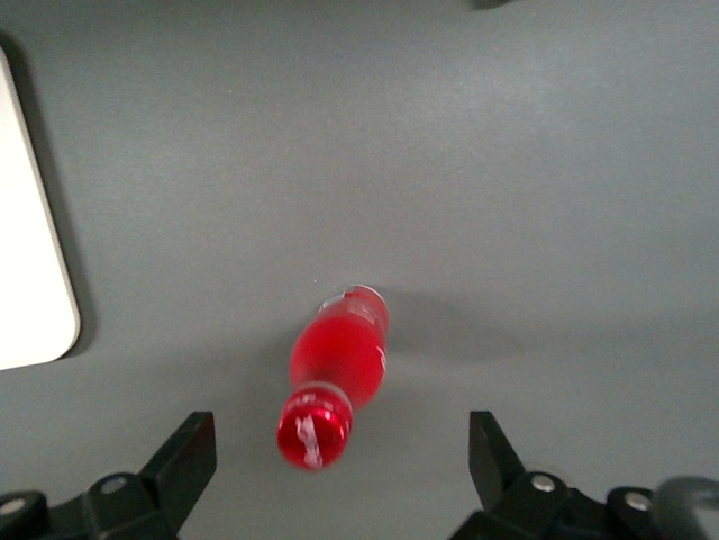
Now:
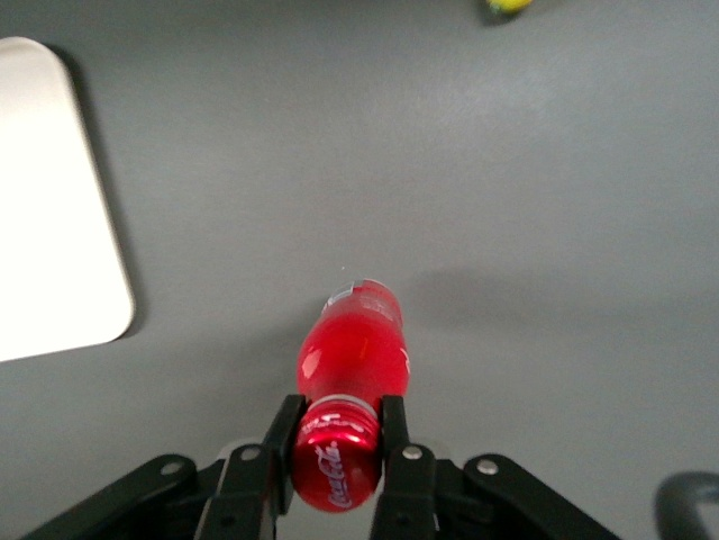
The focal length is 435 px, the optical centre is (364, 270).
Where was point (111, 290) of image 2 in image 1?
[55, 303]
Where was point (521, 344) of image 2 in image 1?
[518, 370]
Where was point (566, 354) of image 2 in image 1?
[570, 382]
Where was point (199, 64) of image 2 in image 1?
[155, 51]
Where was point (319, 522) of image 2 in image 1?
out of view
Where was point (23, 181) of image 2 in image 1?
out of view
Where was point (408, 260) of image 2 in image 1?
[388, 272]
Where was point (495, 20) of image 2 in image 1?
[488, 4]
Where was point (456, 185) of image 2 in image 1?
[443, 187]
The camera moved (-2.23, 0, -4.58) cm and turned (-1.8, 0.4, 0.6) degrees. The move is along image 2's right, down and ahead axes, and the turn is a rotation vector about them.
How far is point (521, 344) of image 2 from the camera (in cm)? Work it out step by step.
In image 1: (518, 370)
Lens distortion: small
Without the rotation = (518, 370) rotated by (1.8, -0.4, -0.6) degrees = (515, 354)
Parallax in y = 354 - 344 = 10 px
Pixels from centre = 354 - 270 = 84 px
Depth = (focal length * move down - pixels from centre * move ahead) / parallax = (435 * 0 - 84 * (-4.58)) / 10 = (0 - (-384.72)) / 10 = 384.72 / 10 = 38.5 cm
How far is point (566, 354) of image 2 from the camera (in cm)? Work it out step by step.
In image 1: (570, 382)
Lens distortion: small
Without the rotation = (570, 382) rotated by (1.8, -0.4, -0.6) degrees = (566, 365)
Parallax in y = 365 - 354 = 11 px
Pixels from centre = 365 - 270 = 95 px
Depth = (focal length * move down - pixels from centre * move ahead) / parallax = (435 * 0 - 95 * (-4.58)) / 11 = (0 - (-435.1)) / 11 = 435.1 / 11 = 39.6 cm
